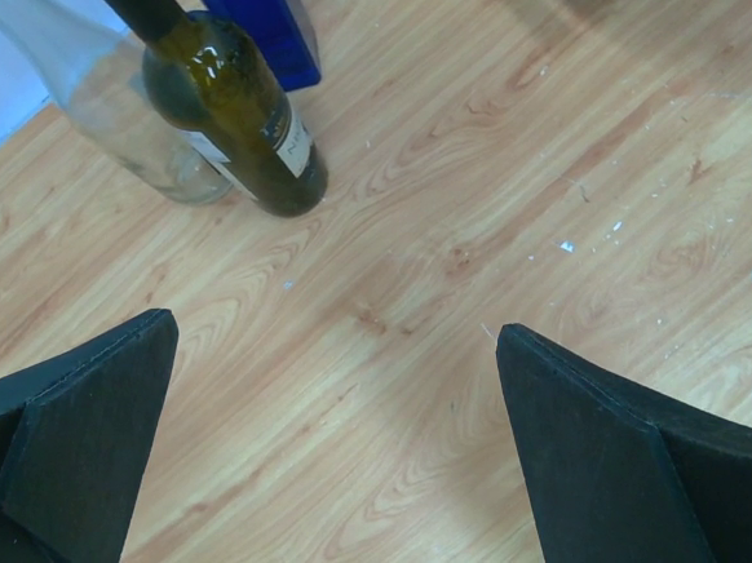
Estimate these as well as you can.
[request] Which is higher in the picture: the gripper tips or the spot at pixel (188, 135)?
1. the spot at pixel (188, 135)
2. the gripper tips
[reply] 1
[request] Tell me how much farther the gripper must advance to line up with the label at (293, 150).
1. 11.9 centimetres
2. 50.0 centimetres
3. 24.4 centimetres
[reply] 3
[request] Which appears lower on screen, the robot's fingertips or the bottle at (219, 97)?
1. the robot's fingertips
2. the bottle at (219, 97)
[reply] 1
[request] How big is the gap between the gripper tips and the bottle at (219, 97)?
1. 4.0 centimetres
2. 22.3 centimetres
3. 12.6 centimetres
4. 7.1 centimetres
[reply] 2
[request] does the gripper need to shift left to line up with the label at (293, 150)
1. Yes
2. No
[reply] 1
